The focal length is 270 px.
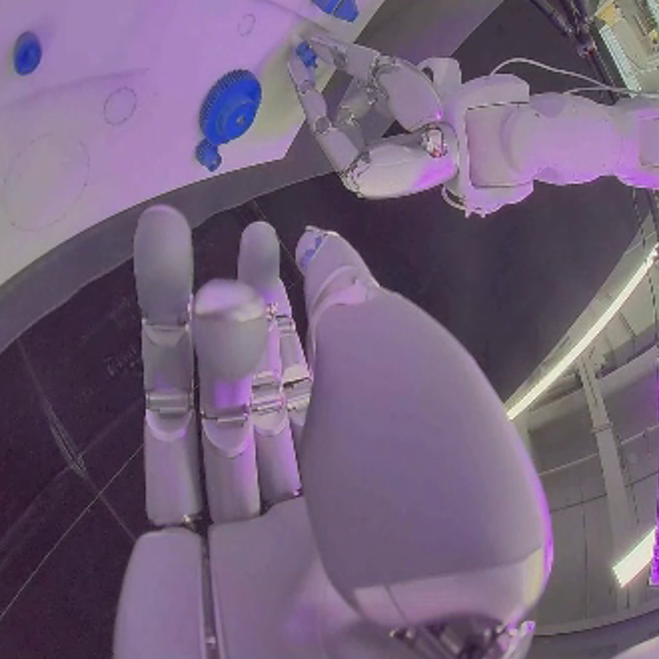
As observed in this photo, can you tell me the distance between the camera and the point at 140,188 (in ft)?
0.64

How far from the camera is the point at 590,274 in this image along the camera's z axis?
0.71 m

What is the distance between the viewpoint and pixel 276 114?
27.7 cm

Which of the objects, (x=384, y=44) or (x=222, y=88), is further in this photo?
(x=384, y=44)

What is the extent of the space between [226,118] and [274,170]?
20.3 cm

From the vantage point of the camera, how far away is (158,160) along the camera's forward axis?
191 millimetres

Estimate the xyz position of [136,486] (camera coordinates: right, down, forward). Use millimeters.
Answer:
(-496, 317, 549)

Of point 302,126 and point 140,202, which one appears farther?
point 302,126

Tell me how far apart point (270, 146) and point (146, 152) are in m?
0.18

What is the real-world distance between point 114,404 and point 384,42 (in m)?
0.83

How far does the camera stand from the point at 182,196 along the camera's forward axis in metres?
0.26

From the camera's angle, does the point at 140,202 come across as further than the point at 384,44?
No

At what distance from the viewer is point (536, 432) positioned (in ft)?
6.76

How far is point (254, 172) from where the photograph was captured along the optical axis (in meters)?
0.35

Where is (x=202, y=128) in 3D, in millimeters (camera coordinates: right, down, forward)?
(-111, -137, 195)

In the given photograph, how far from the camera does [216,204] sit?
333 millimetres

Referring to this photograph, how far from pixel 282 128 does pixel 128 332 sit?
62.0cm

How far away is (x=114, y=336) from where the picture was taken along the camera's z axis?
1.975 ft

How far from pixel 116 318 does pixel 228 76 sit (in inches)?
26.71

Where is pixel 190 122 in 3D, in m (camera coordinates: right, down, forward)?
(-0.121, -0.140, 0.189)

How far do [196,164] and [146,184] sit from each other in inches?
2.26
